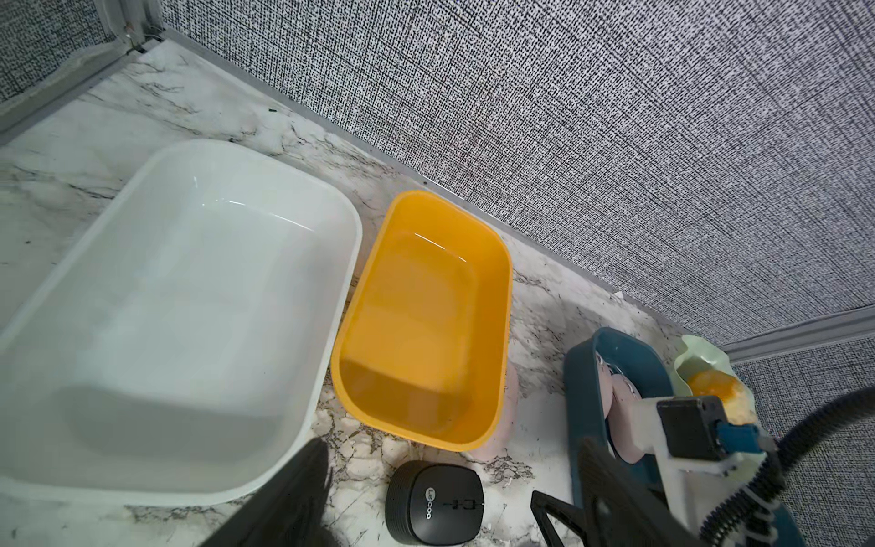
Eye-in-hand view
Report the black mouse at <432, 502>'s offset above or below the gripper's aim line in the tool frame.
Options: 18 centimeters up | 18 centimeters down
18 centimeters down
quick check: the black mouse at <432, 502> left or right of the tool tip
Options: right | left
left
Quick one: lateral offset from the jaws to the white box at <189, 309>?
Options: 21 centimeters right | 21 centimeters left
21 centimeters left
Along the approach direction, how far is the white box at <189, 309> past the fingertips?
Options: 65 centimeters | 15 centimeters | 32 centimeters | 135 centimeters
15 centimeters
Is the black mouse at <432, 502> beyond where the jaws end up after a 20 centimeters advance along their pointing direction?
Options: Yes | No
No
